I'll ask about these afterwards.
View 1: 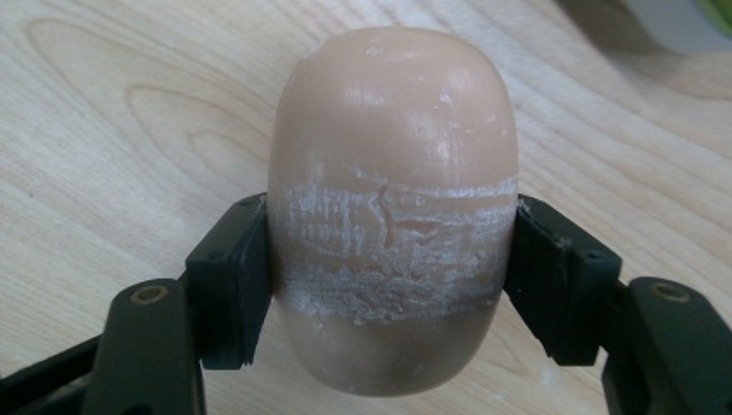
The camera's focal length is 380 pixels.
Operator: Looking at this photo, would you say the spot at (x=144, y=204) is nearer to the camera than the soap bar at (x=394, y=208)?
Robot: nope
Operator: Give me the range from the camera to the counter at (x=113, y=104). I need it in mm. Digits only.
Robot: 113
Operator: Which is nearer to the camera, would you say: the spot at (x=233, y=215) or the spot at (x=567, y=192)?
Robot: spot at (x=233, y=215)
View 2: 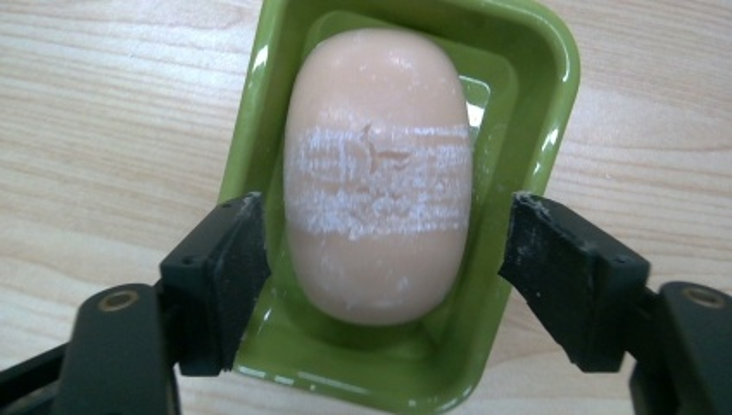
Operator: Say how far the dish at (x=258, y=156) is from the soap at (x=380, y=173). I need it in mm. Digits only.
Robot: 50
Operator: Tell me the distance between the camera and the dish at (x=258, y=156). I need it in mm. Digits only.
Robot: 111
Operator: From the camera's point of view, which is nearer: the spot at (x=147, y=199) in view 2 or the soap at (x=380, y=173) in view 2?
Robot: soap at (x=380, y=173) in view 2
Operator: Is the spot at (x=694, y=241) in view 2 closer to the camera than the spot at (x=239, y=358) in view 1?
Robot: nope
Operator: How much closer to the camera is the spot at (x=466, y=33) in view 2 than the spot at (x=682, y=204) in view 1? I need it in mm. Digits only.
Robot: 22
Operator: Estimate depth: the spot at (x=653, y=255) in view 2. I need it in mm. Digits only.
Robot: 147
